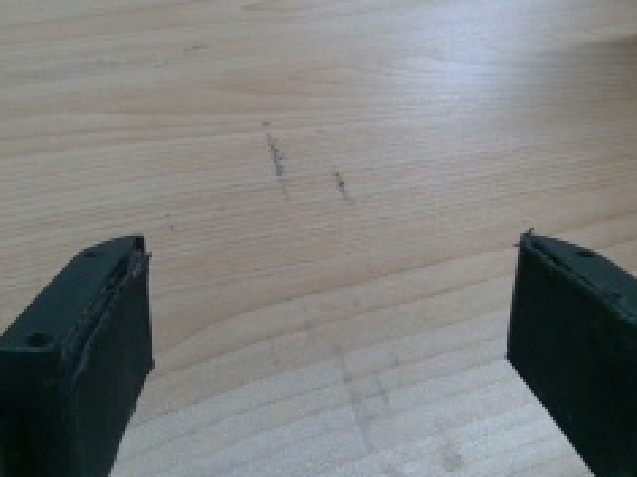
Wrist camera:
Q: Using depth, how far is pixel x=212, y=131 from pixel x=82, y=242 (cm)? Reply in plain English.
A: From pixel x=212, y=131 to pixel x=82, y=242 it is 6.9 cm.
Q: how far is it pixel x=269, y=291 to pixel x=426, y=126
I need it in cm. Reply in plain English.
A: From pixel x=269, y=291 to pixel x=426, y=126 it is 10.2 cm.
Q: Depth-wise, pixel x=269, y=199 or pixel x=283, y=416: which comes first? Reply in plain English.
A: Between pixel x=269, y=199 and pixel x=283, y=416, the one closer to the camera is pixel x=283, y=416.
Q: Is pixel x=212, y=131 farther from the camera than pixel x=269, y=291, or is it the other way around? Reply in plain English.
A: Between pixel x=212, y=131 and pixel x=269, y=291, the object deeper in the scene is pixel x=212, y=131.
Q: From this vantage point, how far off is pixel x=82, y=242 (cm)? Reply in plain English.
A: Pixel x=82, y=242 lies at roughly 19.7 cm from the camera.
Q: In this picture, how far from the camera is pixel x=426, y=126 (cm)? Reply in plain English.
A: Pixel x=426, y=126 has a depth from the camera of 24.4 cm.
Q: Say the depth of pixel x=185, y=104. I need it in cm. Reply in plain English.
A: In camera coordinates, pixel x=185, y=104 has a depth of 24.2 cm.
